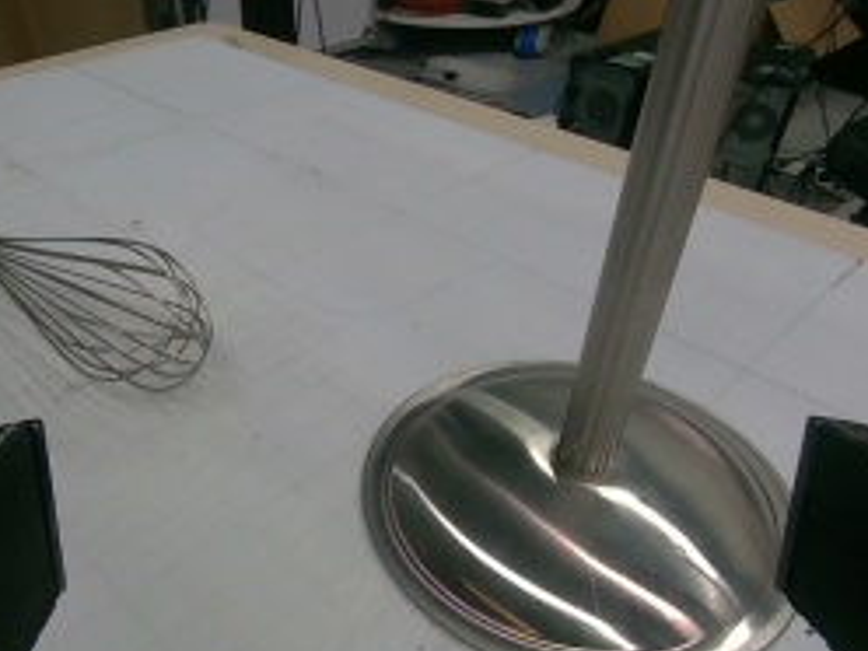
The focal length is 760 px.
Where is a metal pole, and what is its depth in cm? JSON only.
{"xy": [705, 78], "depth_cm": 17.1}
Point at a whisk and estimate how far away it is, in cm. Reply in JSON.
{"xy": [103, 288], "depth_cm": 37.1}
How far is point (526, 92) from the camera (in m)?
2.48
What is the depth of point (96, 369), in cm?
32.2
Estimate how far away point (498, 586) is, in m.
0.23
